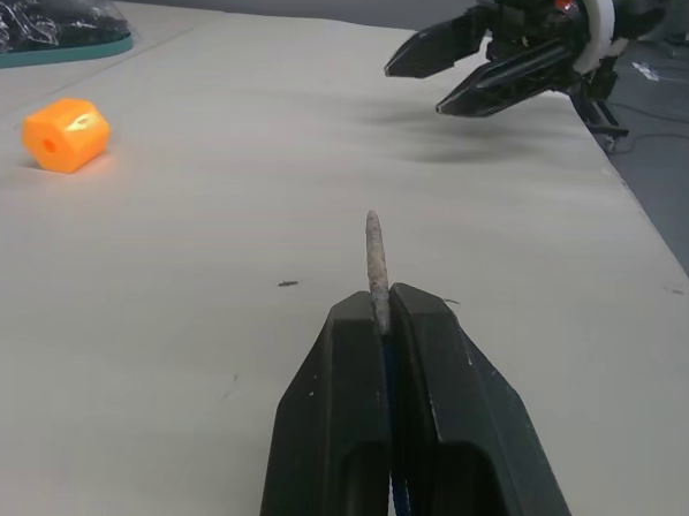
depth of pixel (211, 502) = 11 centimetres
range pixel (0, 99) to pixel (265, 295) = 28 centimetres
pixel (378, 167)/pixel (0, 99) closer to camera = Pixel (378, 167)
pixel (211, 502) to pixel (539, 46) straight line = 27 centimetres
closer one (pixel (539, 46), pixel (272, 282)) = Pixel (272, 282)
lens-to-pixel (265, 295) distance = 17 centimetres
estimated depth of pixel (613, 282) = 19 centimetres
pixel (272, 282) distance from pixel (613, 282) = 14 centimetres
